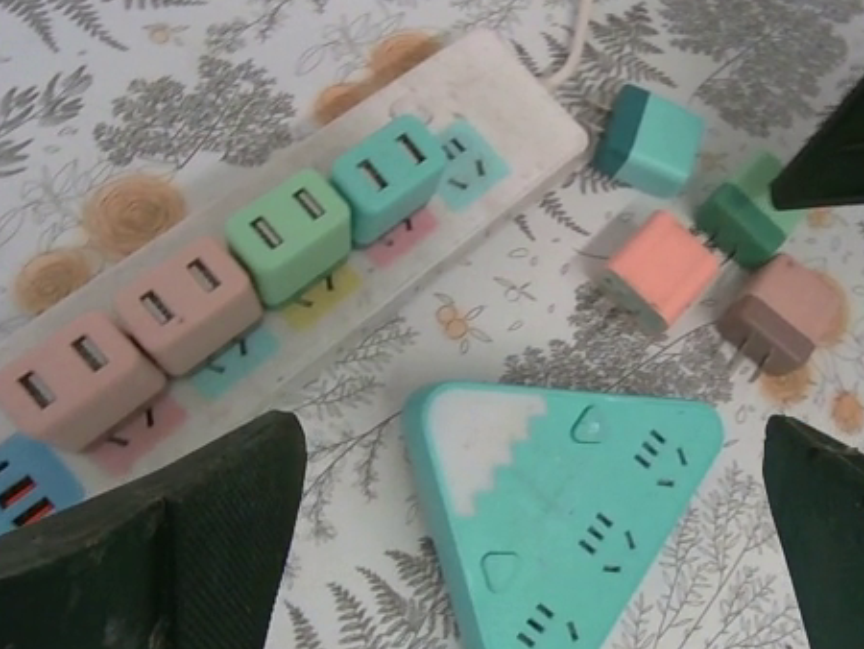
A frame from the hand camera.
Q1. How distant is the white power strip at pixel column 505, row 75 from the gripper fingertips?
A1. about 0.241 meters

